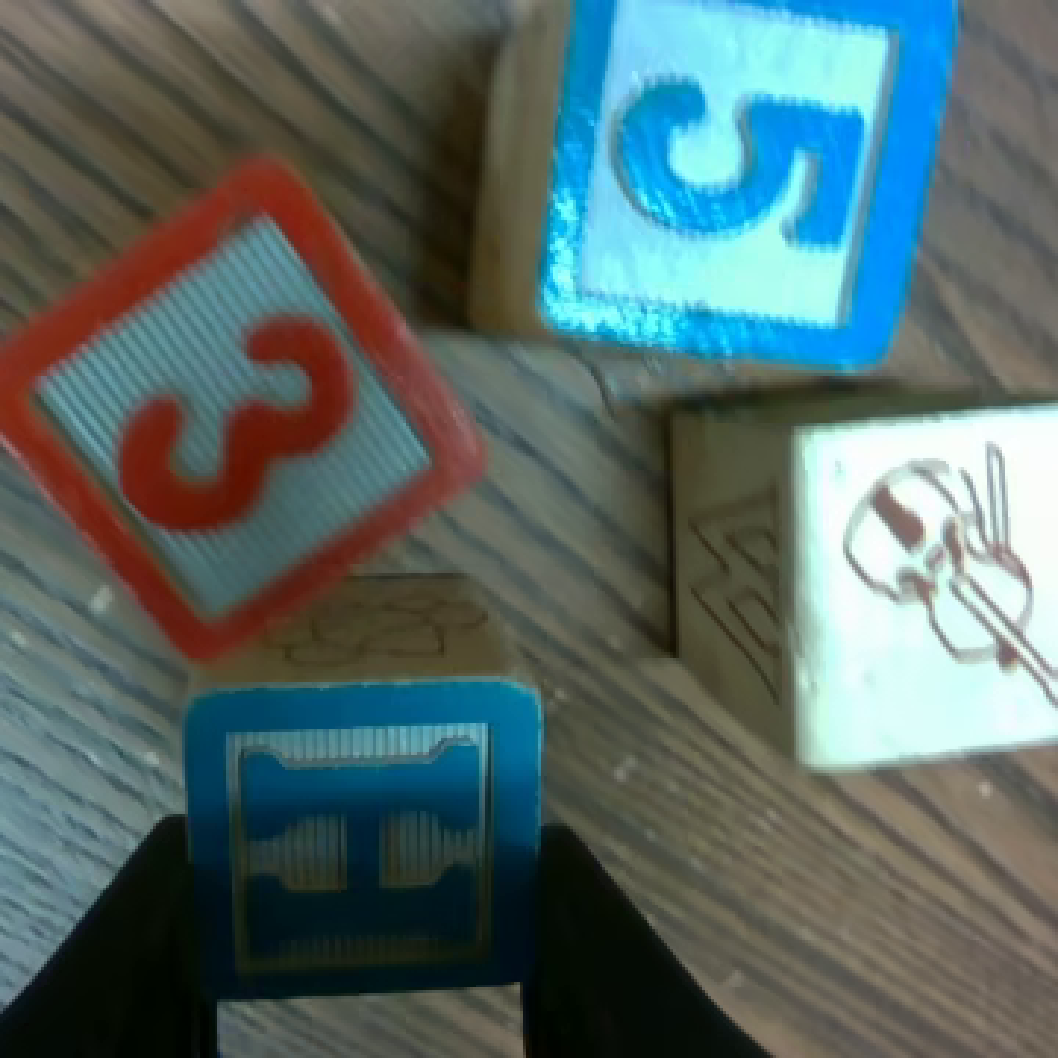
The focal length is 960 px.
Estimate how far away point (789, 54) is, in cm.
7.2
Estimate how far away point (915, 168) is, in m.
0.074
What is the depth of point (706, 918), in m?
0.123
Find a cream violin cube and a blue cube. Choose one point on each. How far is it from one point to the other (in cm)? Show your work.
Cream violin cube: at (891, 518), depth ~ 8.0 cm
Blue cube: at (362, 730), depth ~ 7.8 cm
Difference in the image plane ~ 4.8 cm
Depth difference = 8.0 - 7.8 = 0.2 cm
Distance = sqrt(difference in the image plane**2 + depth difference**2) = sqrt(4.8**2 + 0.2**2) = 4.8 cm
